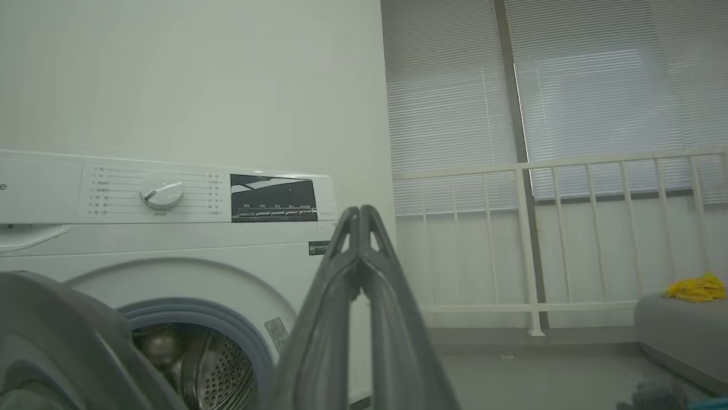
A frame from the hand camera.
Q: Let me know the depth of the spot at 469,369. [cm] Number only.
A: 132.6
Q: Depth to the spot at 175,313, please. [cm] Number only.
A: 41.9
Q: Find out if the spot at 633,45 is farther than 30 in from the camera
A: yes
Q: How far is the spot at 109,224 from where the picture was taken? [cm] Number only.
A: 38.3
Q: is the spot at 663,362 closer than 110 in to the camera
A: yes
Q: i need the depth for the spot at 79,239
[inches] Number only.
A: 14.3
